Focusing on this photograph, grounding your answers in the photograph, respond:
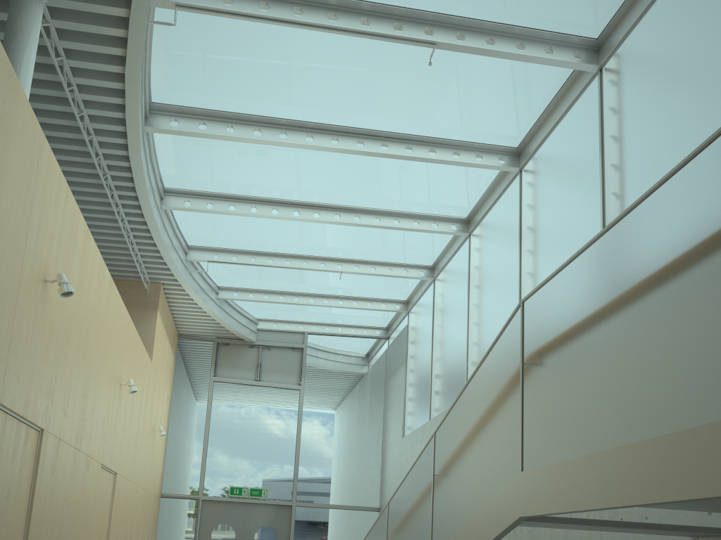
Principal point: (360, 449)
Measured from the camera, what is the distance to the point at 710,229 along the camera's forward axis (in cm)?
205

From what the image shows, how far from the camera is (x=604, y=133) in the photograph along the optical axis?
566cm

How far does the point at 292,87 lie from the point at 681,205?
5398mm

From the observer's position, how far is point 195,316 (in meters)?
11.9

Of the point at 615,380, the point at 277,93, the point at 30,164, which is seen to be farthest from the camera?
the point at 277,93

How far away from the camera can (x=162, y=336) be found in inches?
430

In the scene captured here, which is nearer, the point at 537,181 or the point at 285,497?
the point at 537,181

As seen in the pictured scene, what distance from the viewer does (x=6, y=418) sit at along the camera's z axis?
14.0 ft

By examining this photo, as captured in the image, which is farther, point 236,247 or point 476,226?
point 236,247

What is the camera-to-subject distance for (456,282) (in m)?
9.56

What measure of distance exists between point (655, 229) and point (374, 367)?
11672 millimetres

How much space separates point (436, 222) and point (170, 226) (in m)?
3.99

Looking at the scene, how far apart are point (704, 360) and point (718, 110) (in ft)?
11.0

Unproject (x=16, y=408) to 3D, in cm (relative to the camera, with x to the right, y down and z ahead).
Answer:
(-250, -30, 435)

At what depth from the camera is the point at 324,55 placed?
589 cm

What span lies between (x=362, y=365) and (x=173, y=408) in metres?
4.34

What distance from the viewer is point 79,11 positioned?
4895mm

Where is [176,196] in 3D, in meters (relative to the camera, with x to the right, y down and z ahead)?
(-2.56, -3.51, 8.31)

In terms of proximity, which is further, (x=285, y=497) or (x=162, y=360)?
(x=285, y=497)

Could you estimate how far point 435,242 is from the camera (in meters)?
9.87

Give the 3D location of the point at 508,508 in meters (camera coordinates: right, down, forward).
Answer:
(0.83, 0.34, 3.38)

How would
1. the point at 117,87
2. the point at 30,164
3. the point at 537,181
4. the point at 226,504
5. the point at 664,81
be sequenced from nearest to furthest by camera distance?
1. the point at 30,164
2. the point at 664,81
3. the point at 117,87
4. the point at 537,181
5. the point at 226,504

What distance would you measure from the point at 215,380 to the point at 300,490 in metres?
3.05
